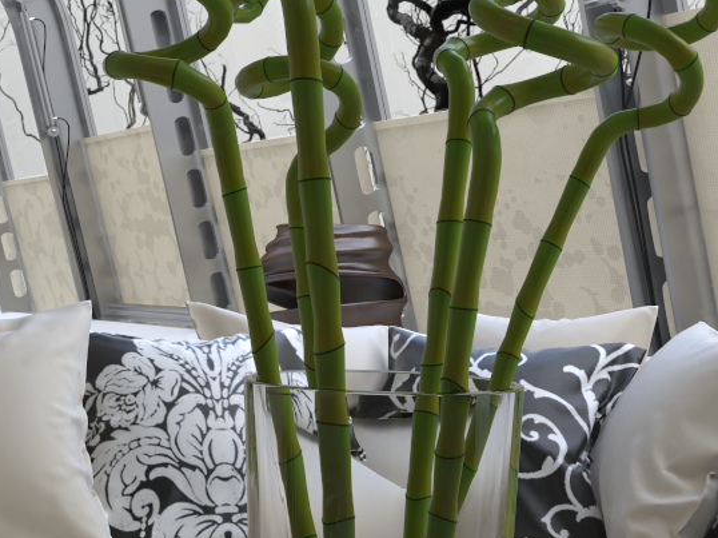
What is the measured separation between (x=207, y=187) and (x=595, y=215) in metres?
2.76

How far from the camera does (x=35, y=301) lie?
9.06 metres

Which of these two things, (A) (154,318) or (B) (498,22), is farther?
(A) (154,318)

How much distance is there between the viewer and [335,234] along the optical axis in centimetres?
421

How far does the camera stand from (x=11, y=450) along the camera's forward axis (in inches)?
80.0

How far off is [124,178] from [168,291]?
77 cm

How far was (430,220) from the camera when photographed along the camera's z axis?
5.15 meters

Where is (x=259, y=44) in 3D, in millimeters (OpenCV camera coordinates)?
(-500, -1129, 5916)

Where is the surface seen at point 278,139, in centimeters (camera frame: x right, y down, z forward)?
(-40, -64, 586)

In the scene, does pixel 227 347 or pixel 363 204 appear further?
pixel 363 204

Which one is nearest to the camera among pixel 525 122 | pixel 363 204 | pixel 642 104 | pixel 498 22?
pixel 498 22

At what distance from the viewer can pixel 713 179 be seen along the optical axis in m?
3.99

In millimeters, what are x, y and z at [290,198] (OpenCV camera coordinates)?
(-56, -57, 959)

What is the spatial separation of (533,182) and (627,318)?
1.76 metres

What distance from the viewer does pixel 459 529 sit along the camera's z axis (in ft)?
2.57

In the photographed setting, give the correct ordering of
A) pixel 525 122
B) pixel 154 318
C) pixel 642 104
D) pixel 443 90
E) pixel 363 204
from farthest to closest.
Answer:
pixel 154 318 > pixel 363 204 > pixel 443 90 > pixel 525 122 > pixel 642 104

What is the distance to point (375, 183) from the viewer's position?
5361 mm

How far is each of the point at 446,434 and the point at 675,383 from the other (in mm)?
1665

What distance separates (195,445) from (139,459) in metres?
0.11

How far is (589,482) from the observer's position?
243cm

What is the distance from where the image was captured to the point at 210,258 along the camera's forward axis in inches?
263

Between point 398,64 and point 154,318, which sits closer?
point 398,64

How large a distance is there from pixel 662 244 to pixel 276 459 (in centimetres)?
341
